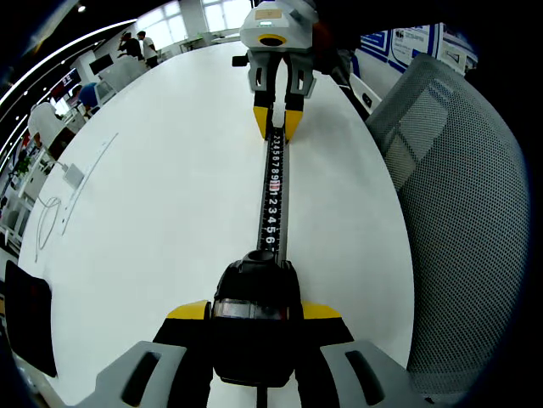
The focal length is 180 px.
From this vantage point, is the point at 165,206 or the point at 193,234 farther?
the point at 165,206

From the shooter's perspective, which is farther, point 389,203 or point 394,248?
point 389,203

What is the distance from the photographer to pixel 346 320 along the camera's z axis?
130 millimetres

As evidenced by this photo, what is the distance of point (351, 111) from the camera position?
28.0 centimetres

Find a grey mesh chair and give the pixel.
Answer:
[458, 213]

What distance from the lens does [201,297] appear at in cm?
15.0

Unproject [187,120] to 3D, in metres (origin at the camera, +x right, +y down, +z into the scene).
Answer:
(-0.143, -0.185, 0.297)

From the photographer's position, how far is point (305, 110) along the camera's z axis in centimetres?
28.0

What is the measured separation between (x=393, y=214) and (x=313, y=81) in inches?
7.30

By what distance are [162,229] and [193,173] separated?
84mm

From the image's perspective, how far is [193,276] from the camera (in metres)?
0.160

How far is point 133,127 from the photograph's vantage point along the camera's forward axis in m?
0.332

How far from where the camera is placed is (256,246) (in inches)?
6.73

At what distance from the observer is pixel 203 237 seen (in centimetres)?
17.9

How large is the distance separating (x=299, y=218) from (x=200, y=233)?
0.102 metres

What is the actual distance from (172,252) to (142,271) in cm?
4.7

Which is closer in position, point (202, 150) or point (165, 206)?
point (165, 206)

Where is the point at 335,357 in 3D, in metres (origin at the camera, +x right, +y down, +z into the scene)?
(0.027, 0.051, 0.047)
